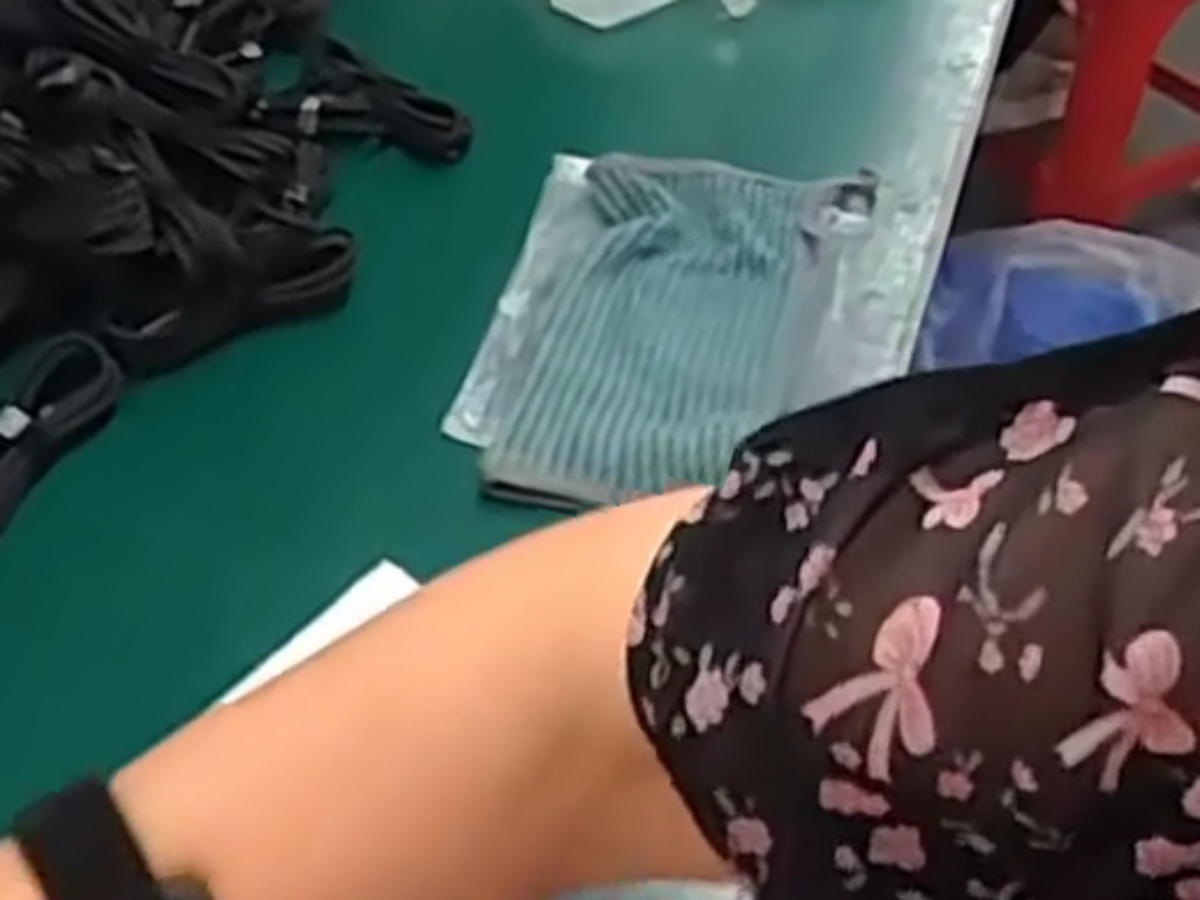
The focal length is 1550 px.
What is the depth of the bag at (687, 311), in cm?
65.1
